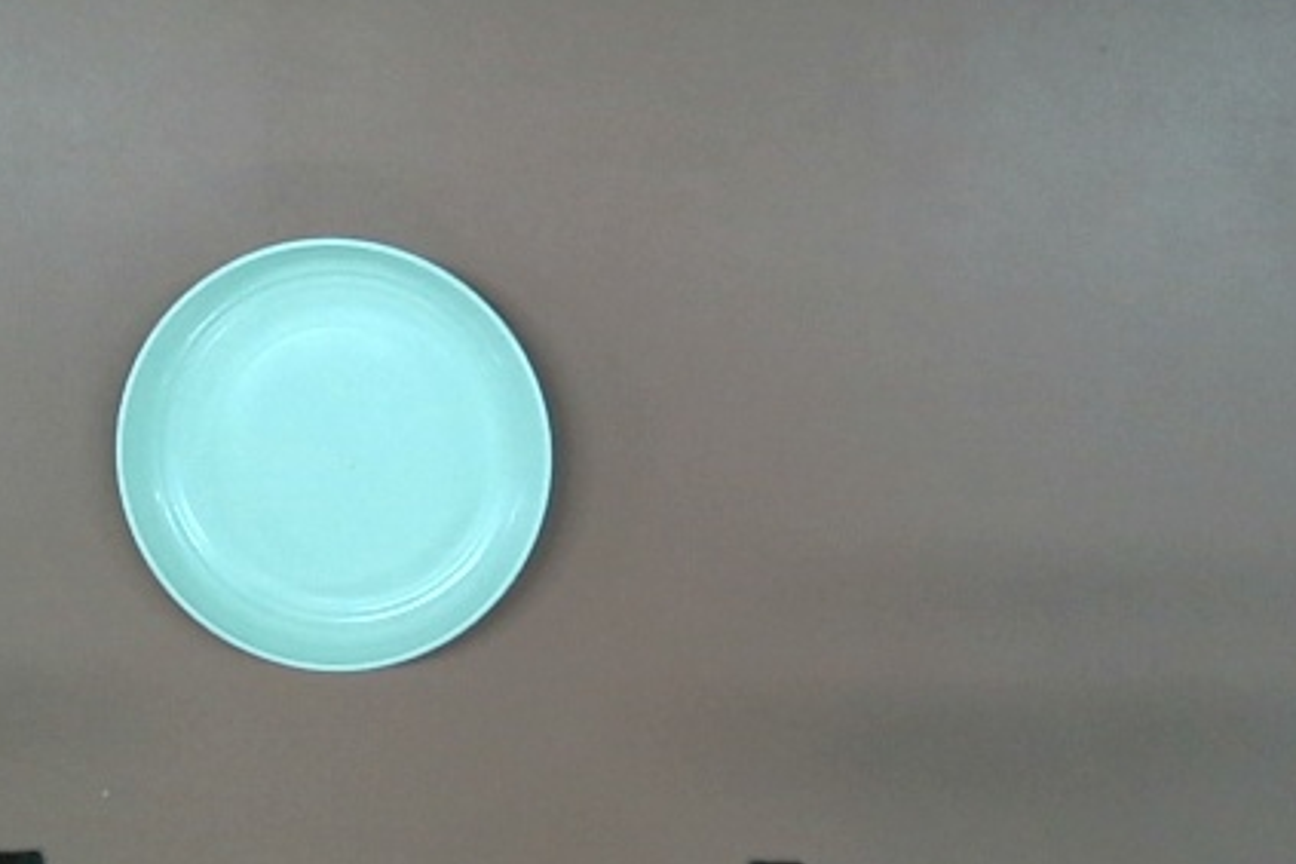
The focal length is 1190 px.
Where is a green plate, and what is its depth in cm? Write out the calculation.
Pixel: (332, 421)
Opposite edges: (117, 454), (549, 454)
Size in pixels = 549 - 117 = 432 px
True size: about 19.8 cm
Distance from the camera = focal length * true size / size in pixels = 1190 * 19.8 / 432 = 54.5 cm
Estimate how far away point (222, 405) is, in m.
0.56
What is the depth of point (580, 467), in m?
0.56
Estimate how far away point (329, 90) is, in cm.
54.1
